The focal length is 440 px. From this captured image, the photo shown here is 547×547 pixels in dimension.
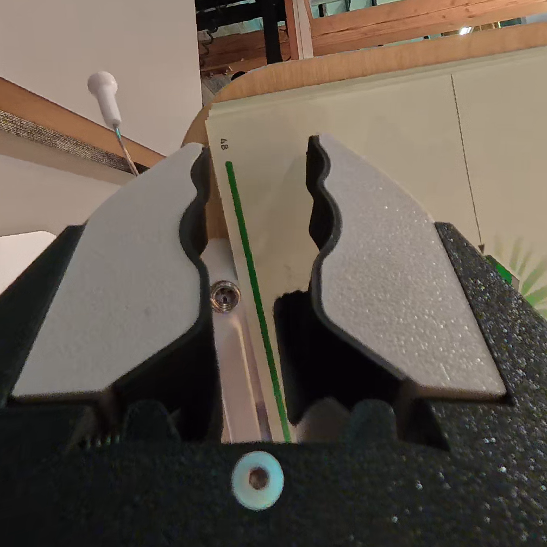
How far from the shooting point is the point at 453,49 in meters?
0.153

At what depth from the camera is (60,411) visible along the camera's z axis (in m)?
0.065

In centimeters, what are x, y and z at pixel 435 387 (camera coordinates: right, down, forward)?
(2.3, 1.5, 6.9)

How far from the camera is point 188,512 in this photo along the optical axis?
0.054 m

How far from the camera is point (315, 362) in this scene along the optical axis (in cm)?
8.3

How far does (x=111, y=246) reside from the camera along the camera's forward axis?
0.088 m

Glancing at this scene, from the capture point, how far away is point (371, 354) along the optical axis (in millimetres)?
72

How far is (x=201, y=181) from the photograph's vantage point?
11.0cm

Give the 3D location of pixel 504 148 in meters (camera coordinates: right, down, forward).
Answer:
(0.088, -0.049, 0.162)

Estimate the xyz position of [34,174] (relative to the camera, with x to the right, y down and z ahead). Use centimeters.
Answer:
(-16.4, -7.0, 28.9)

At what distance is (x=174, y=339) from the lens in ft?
0.240

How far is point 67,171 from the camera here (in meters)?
0.320
